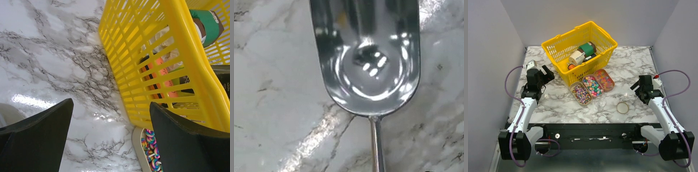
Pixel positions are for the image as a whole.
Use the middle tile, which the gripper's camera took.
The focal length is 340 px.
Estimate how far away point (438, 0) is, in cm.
21.8
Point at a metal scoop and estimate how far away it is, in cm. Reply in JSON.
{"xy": [364, 24], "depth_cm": 22.0}
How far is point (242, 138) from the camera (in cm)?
26.5
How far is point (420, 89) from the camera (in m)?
0.229
